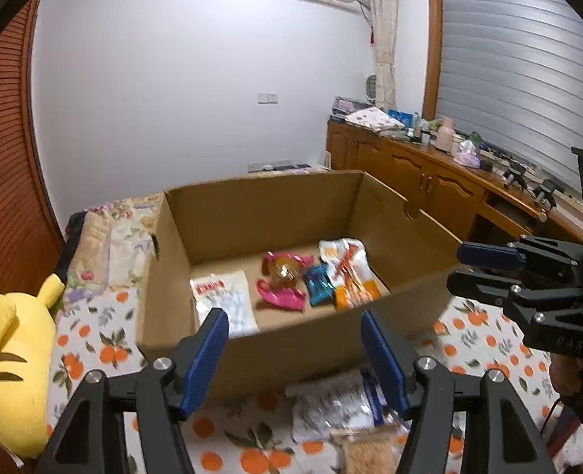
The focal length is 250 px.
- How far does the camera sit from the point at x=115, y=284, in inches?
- About 24.8 inches.
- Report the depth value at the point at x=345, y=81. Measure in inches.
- About 77.5 inches.
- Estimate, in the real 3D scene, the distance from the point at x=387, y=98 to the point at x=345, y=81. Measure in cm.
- About 46.5 centimetres.
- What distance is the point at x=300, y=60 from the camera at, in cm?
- About 172.0 centimetres.
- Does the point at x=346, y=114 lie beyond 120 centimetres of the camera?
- Yes.
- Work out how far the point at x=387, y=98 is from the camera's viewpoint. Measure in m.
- About 1.742 metres.
